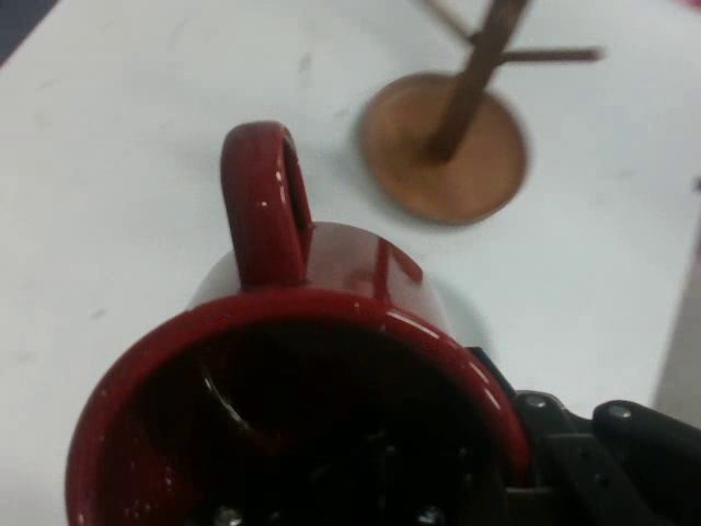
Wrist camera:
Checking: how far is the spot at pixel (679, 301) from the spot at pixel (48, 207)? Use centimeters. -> roughly 51.2 cm
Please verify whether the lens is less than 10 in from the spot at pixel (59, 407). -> no
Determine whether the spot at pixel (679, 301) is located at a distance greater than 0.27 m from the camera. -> yes
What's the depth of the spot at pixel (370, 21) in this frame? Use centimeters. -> Close to 63.2 cm.
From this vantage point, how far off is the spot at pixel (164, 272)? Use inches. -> That's 19.8 in.
